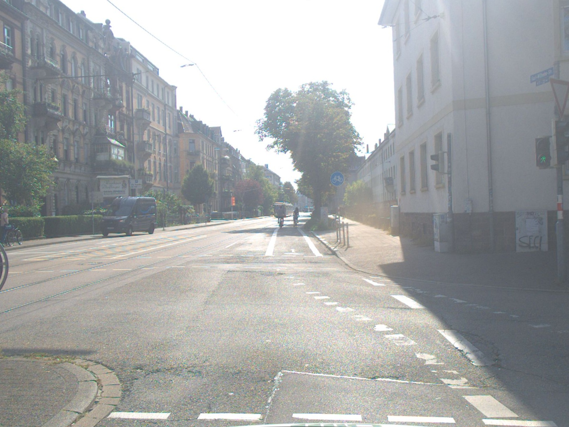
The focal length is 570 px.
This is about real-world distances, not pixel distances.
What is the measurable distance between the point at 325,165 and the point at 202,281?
3457 cm

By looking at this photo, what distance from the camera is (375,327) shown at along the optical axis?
22.9 ft

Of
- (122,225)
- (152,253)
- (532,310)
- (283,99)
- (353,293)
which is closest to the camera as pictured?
(532,310)

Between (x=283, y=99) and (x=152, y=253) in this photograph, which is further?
(x=283, y=99)

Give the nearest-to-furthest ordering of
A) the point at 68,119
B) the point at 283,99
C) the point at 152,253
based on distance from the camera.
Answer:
the point at 152,253 → the point at 68,119 → the point at 283,99

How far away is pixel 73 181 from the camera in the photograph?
173ft

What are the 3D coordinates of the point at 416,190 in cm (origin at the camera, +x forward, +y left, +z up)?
(2290, -529, 86)

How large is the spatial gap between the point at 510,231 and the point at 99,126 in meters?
51.2

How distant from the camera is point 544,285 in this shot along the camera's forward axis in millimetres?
10817

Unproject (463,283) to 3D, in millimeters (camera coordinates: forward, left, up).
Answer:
(11441, -3607, -1347)

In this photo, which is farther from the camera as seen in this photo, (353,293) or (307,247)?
(307,247)

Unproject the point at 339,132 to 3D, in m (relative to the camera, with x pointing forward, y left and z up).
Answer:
(45.91, -4.45, 6.23)

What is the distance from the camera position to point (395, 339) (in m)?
6.42

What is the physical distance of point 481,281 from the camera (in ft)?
38.4

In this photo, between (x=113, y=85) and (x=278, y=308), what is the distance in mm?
60204

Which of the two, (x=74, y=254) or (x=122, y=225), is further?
(x=122, y=225)

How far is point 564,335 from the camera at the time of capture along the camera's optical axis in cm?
643

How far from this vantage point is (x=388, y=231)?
28278mm

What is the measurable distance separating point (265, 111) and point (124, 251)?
3246 centimetres

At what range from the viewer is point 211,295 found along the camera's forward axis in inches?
408

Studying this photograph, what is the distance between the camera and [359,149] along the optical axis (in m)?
56.2

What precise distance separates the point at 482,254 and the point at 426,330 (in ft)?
29.6

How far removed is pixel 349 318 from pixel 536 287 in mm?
4842
